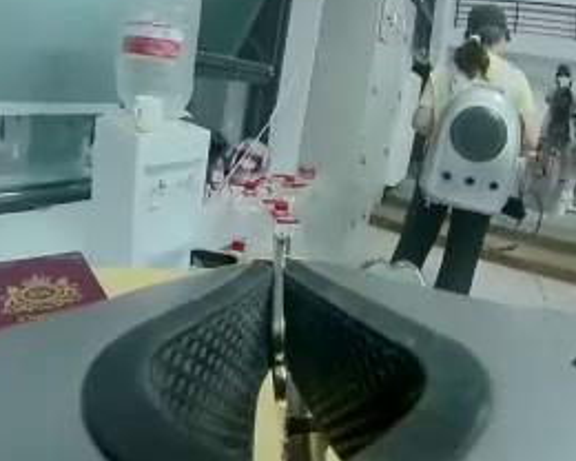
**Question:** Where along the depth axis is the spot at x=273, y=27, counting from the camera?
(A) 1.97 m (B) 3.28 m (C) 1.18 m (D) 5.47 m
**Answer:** A

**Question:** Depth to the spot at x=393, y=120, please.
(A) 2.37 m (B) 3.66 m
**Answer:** A

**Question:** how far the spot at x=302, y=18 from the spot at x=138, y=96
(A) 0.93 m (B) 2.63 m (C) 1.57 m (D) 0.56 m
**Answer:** C

